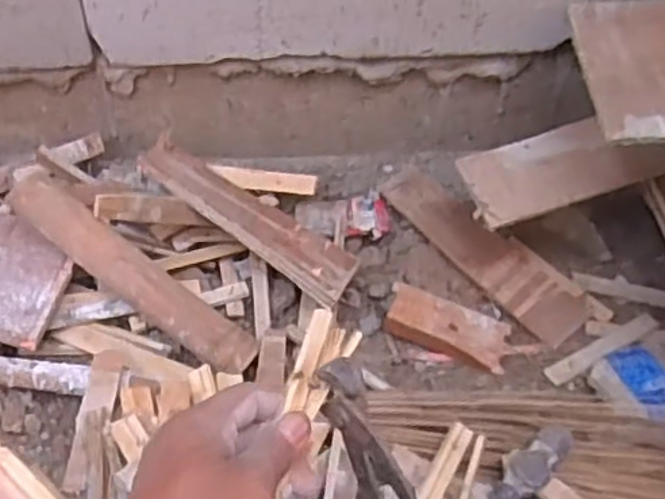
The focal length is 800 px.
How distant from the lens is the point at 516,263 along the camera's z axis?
112.5 cm

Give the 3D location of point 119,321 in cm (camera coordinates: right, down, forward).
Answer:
(-27.2, 9.1, 100.2)

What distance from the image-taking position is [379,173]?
1.192 metres

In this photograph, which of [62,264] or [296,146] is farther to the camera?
[296,146]

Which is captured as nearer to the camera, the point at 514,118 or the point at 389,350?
the point at 389,350

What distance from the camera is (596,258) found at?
1.143m

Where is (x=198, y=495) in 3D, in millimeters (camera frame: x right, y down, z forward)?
(-58, 106, 344)

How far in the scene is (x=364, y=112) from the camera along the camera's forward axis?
1152 millimetres

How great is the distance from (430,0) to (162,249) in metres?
0.473

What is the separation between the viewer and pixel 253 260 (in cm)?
105.1

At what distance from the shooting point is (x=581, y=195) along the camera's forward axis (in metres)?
1.011

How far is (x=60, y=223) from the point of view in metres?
0.942

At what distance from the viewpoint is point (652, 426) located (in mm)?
959

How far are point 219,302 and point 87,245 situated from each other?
189 mm

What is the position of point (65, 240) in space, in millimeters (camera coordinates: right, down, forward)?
(-325, -11, 946)

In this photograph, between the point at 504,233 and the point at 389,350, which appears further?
the point at 504,233

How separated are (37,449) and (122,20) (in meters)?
0.538

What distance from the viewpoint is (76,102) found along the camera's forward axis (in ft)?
3.574

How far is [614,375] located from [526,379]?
4.00 inches

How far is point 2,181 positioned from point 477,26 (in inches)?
26.74

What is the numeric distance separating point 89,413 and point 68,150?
40.4 centimetres
